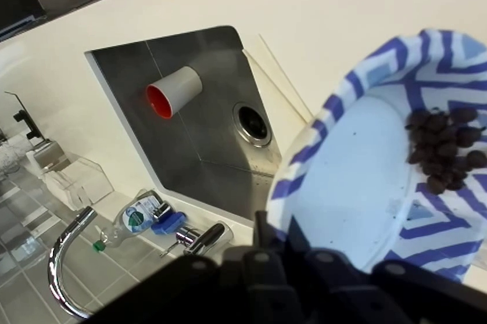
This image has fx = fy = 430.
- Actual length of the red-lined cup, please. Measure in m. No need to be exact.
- Physically, the red-lined cup is about 0.13 m in length.
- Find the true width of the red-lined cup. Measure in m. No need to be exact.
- In reality, the red-lined cup is 0.08 m wide.
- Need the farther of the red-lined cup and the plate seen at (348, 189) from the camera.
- Between the red-lined cup and the plate seen at (348, 189), the one lying at greater depth is the red-lined cup.
